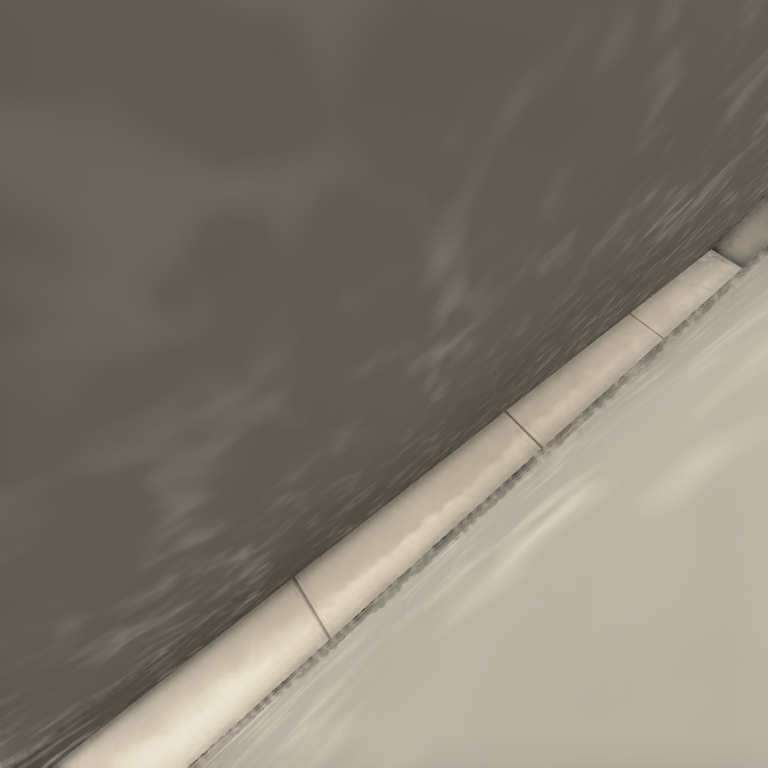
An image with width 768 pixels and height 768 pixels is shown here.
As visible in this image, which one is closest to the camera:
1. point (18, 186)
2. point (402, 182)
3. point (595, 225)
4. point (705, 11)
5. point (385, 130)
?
point (18, 186)

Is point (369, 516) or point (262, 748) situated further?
point (369, 516)

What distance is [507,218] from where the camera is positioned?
0.212 m

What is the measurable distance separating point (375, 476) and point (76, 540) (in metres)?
0.354

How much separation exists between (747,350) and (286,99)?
151 millimetres

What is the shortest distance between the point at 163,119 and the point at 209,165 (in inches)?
0.53

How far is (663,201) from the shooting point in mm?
412

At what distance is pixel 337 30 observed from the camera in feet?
0.295

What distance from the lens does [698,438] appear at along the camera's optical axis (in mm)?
77

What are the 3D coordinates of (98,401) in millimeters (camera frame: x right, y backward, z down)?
(-96, -124, 6)

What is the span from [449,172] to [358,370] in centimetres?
12.0

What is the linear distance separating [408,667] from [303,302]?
0.419 ft

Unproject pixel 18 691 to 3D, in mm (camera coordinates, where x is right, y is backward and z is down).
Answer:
(-254, -257, 214)

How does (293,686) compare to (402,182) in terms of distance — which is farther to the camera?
(293,686)

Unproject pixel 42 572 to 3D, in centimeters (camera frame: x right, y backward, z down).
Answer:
(-16.0, -17.4, 8.9)

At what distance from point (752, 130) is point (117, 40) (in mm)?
652

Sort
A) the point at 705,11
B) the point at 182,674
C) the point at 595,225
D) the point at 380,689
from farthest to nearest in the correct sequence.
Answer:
the point at 182,674 > the point at 595,225 > the point at 705,11 > the point at 380,689

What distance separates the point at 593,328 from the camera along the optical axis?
0.846 metres

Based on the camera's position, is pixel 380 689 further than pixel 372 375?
No

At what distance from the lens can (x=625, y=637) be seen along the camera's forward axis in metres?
0.039

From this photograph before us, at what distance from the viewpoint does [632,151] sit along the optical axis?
0.257m

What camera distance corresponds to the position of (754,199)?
1058mm

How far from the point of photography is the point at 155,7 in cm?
6.8
